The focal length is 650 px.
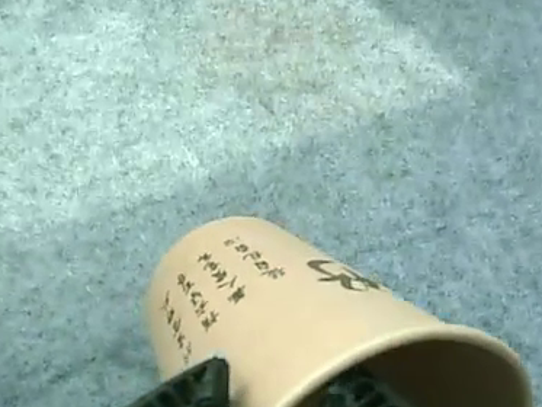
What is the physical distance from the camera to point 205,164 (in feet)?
0.811

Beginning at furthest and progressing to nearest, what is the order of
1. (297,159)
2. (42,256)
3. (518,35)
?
(518,35) > (297,159) > (42,256)

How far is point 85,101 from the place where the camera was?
0.846 ft

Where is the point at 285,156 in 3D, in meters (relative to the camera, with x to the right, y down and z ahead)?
(0.006, -0.018, 0.252)

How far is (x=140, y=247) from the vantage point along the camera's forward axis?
0.228 m

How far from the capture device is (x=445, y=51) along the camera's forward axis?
28.4 cm

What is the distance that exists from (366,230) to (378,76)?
0.239 feet

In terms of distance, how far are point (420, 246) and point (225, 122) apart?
88 millimetres

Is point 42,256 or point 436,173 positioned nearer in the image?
point 42,256

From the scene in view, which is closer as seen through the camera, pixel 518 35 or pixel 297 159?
pixel 297 159

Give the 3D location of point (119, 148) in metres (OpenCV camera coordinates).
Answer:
(-0.057, -0.020, 0.248)

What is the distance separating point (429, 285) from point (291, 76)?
0.337 ft

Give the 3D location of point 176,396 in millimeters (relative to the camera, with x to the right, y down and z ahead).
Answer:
(-16, 33, 111)

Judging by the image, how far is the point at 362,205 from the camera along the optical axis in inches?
9.57

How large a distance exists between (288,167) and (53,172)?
0.087 m

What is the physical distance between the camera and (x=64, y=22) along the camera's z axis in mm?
277

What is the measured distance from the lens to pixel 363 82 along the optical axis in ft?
0.895

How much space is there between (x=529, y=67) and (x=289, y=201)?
4.87 inches

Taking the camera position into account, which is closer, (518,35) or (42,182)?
(42,182)

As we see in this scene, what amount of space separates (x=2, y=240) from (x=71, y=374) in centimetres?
5.5

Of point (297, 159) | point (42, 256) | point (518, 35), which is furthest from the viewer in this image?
point (518, 35)

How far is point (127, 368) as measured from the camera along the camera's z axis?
8.10 inches

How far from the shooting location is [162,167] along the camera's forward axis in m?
0.245
